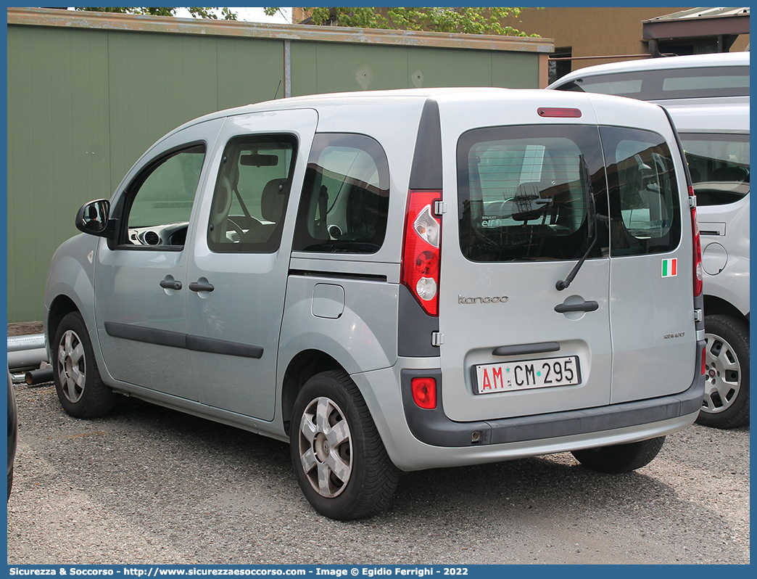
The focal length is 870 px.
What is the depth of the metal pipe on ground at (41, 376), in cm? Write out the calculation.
Edge pixels: (25, 380), (53, 372)
Actual span ≈ 23.4 cm
Span in pixels = √((53 − 25)² + (380 − 372)²) = 29 px
Distance from the camera = focal length × actual span / span in pixels = 870 × 23.4 / 29 = 702.0 cm
